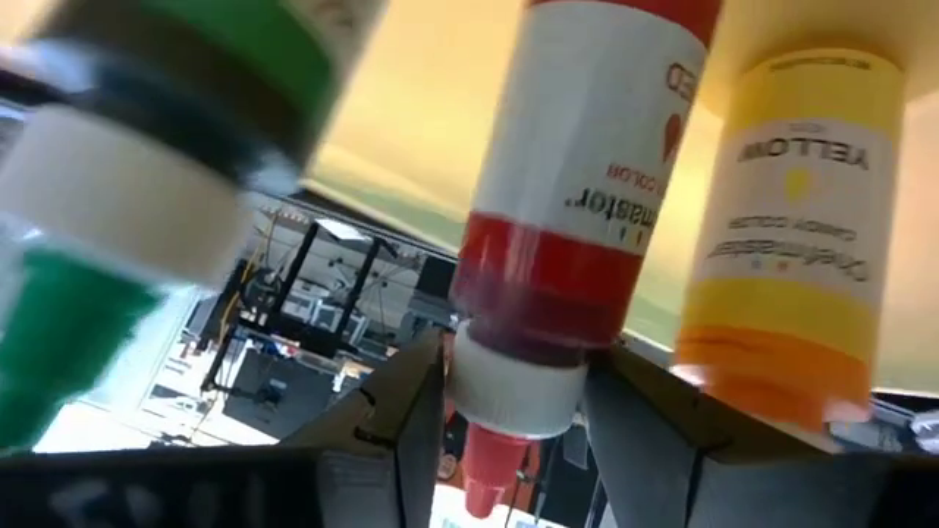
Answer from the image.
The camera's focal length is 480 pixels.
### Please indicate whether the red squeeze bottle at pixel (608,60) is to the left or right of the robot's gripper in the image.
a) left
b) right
b) right

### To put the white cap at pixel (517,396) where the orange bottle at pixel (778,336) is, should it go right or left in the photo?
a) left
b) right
b) right

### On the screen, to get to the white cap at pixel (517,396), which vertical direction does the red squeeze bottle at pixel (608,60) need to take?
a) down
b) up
a) down

